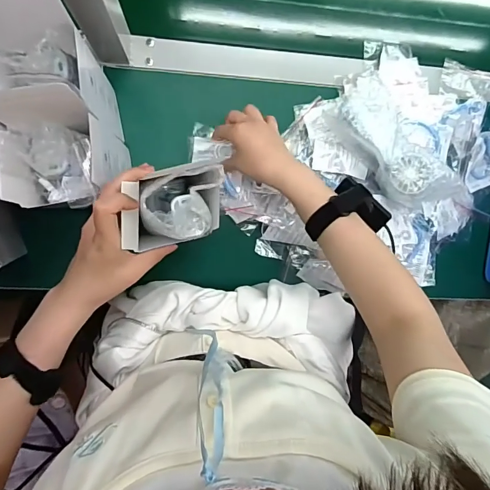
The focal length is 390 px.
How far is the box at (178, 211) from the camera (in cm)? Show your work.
Opposite edges: (122, 248), (224, 159)
Real size: about 12.3 cm
Apparent size = sqrt((224 - 122)^2 + (248 - 159)^2) = 135 px
Depth = focal length * real size / apparent size = 390 * 12.3 / 135 = 35.5 cm
